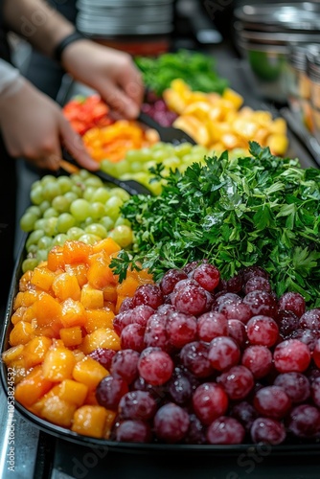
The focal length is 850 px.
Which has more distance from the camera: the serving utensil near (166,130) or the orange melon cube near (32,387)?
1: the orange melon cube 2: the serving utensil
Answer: 2
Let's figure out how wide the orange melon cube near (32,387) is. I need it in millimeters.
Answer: 23 mm
